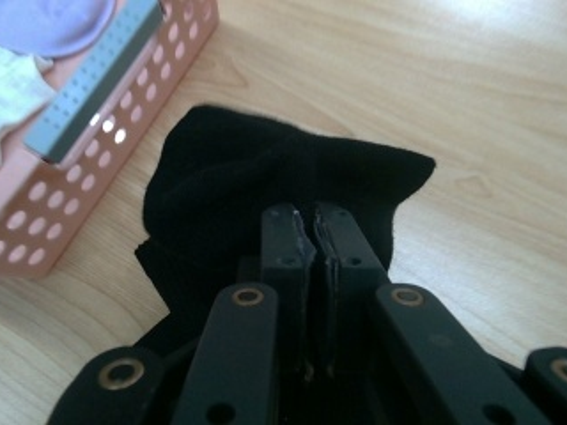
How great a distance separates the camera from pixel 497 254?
213 mm

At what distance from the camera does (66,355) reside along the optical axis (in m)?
0.201

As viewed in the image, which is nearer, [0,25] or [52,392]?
[52,392]

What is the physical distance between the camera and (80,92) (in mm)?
144

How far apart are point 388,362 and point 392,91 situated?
0.199m

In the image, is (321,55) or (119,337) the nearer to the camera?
(119,337)

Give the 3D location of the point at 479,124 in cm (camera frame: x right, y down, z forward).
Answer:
(11.5, -5.2, 23.0)

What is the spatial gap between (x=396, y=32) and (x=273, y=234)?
0.676ft

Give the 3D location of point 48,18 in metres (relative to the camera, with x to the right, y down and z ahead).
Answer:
(-0.148, -0.122, 0.236)

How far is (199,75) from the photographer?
23.8 cm

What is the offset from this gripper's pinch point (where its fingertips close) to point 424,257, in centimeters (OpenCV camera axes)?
(7.2, 1.8, 10.0)

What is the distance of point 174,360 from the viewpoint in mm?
62

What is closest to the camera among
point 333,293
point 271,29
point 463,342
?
point 463,342

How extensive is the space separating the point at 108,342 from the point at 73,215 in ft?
0.233

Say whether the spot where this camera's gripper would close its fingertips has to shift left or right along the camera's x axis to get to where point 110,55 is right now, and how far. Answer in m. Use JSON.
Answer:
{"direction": "left", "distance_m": 0.073}

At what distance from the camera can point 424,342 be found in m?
0.059

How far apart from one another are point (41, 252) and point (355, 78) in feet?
0.663

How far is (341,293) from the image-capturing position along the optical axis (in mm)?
78

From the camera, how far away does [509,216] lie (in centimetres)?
21.8

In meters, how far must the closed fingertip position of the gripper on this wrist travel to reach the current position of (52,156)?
0.101

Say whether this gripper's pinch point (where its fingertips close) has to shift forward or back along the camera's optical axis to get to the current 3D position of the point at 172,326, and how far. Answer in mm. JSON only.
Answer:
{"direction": "forward", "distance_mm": 87}

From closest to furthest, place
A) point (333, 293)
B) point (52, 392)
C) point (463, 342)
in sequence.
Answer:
point (463, 342) → point (333, 293) → point (52, 392)

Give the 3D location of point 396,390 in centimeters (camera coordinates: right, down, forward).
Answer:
(1.9, 3.0, 6.6)

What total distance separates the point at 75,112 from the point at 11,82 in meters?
0.127

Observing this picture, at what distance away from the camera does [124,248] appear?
0.701 ft

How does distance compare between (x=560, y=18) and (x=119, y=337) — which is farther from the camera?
(x=560, y=18)

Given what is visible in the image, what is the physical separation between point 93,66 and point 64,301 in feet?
0.429
